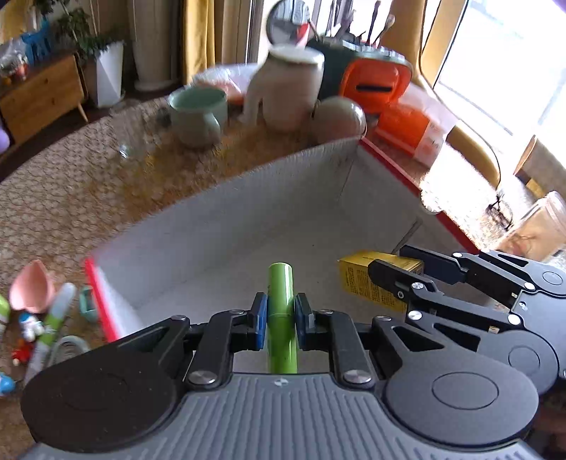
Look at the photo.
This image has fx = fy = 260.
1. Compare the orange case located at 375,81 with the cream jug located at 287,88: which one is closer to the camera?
The cream jug
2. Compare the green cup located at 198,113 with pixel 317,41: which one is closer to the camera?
The green cup located at 198,113
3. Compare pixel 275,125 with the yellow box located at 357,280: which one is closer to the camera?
The yellow box located at 357,280
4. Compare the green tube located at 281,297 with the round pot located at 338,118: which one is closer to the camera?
The green tube
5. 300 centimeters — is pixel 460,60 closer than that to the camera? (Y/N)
Y
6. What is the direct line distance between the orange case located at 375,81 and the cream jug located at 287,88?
188 millimeters
